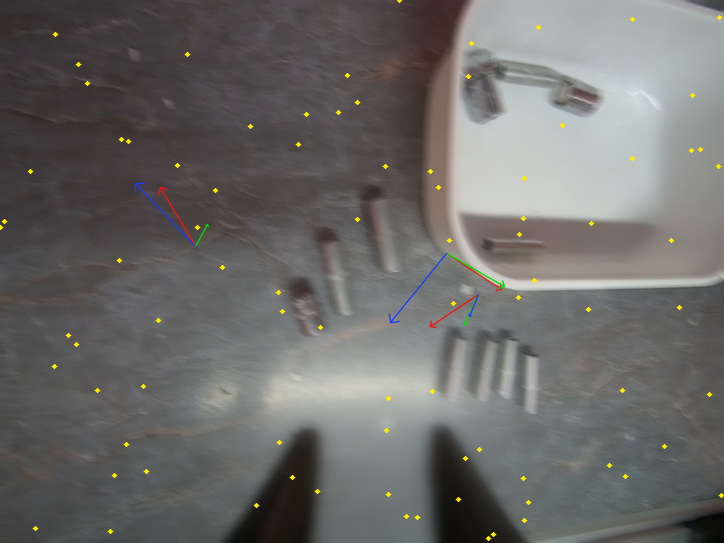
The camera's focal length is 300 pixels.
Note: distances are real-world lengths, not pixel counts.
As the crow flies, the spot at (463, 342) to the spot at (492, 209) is 10.0 centimeters.
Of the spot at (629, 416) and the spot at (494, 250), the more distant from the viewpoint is the spot at (629, 416).
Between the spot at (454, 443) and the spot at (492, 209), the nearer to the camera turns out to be the spot at (454, 443).
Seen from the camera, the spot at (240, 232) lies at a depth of 20.2 centimeters.
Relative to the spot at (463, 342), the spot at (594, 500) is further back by 5.7 centimeters.
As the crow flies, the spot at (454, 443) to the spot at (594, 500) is 33.4 centimeters.
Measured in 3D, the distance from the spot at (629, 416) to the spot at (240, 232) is 38.7 centimeters.
